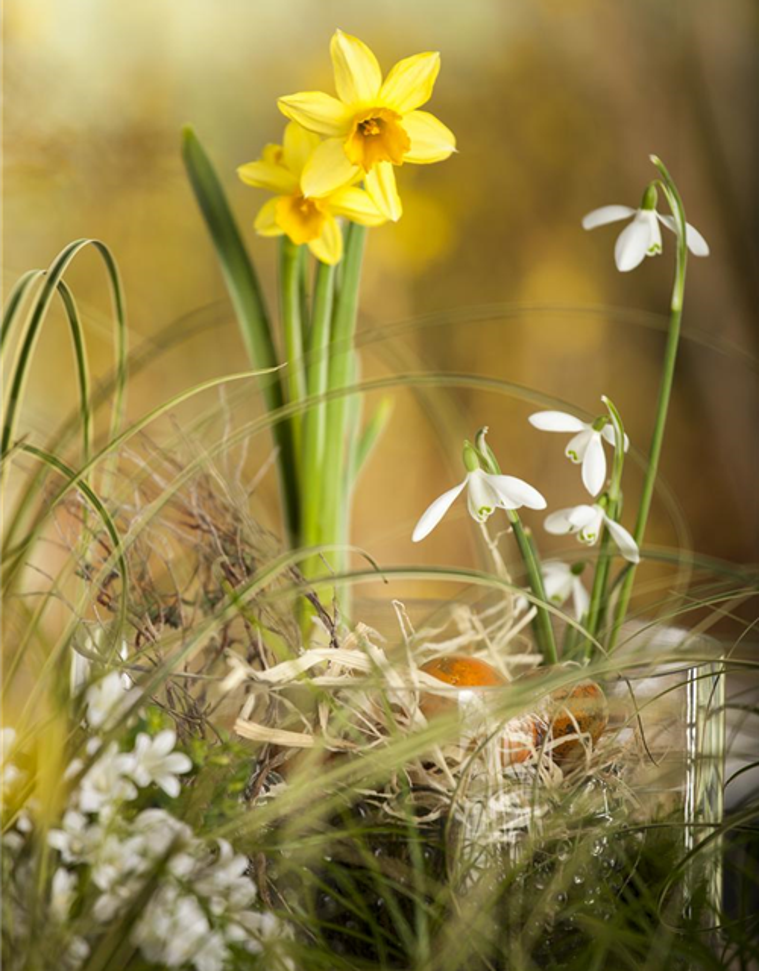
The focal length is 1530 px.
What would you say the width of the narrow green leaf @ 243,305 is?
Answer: 0.8 centimeters.
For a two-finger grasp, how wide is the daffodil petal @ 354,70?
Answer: 1.3 centimeters.
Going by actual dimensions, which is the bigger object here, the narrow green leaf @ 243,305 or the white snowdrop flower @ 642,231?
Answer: The narrow green leaf.
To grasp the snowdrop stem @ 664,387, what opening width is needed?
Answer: 0.3 centimeters.
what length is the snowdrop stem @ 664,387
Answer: 14.0 centimeters.
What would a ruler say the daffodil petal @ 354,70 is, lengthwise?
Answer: 2.2 centimeters.
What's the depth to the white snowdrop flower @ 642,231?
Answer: 45.2 centimeters.
